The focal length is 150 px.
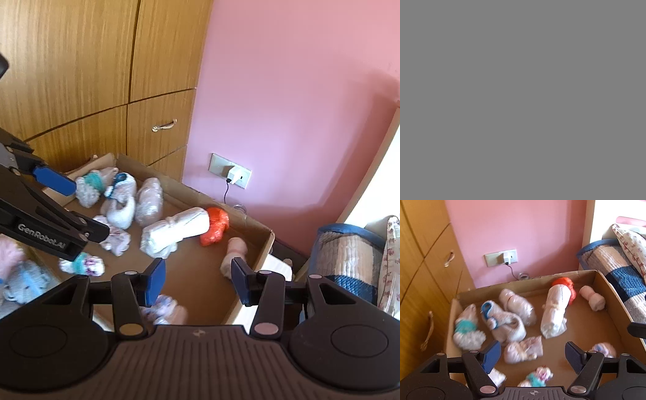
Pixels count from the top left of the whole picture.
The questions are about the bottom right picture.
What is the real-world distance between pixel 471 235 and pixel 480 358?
0.691 metres

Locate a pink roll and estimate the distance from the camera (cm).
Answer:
[593, 297], 27.8 cm

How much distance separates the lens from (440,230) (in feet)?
1.554

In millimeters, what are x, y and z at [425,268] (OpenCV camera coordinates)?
(-281, -96, 378)

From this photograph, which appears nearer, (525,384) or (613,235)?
(525,384)

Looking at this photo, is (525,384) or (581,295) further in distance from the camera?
(581,295)

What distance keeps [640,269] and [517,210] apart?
59.1 centimetres

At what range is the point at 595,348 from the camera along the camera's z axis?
21.3 centimetres

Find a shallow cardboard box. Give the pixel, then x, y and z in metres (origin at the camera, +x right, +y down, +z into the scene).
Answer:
[606,293], at (0.166, -0.016, 0.278)

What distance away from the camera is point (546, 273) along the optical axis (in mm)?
919

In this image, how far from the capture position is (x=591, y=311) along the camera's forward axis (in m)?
0.287

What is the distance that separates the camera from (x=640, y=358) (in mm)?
181

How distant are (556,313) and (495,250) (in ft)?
1.994

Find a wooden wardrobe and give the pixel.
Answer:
(401, 272)

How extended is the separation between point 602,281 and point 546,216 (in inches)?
20.27

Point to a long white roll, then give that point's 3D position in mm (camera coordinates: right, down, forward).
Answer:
(555, 311), at (53, 19, 246)

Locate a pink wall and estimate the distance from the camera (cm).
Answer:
[513,221], 65.0 cm

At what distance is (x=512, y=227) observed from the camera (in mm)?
674

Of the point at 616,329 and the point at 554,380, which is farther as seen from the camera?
the point at 616,329

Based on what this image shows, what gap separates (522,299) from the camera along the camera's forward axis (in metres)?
0.276

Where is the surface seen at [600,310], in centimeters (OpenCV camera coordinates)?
(15.6, 1.8, 28.5)

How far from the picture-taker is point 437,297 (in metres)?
0.435
